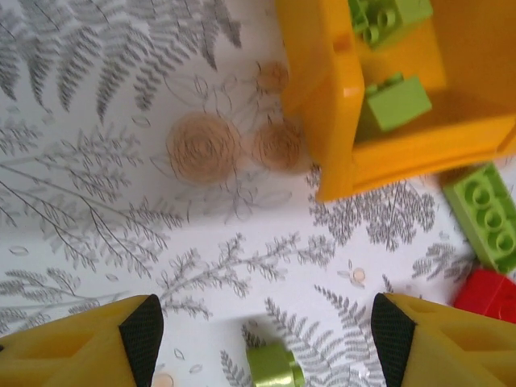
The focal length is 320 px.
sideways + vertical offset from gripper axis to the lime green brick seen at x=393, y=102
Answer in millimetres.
64 millimetres to the right, then 45 millimetres up
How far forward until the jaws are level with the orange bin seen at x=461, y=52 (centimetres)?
13.2 centimetres
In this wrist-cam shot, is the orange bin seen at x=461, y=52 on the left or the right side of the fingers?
right
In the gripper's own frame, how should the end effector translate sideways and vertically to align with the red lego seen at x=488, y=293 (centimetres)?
12.9 centimetres to the right, then 5.8 centimetres down
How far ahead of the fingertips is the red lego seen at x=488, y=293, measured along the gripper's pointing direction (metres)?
0.067 metres
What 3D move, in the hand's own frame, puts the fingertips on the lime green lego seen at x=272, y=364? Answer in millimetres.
4 millimetres to the right, then 74 millimetres down, then 34 millimetres forward
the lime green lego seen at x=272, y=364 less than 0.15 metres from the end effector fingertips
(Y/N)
Y
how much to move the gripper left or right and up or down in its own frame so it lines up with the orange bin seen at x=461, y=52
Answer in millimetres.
116 millimetres to the right, then 67 millimetres up
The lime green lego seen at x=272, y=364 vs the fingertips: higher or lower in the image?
lower
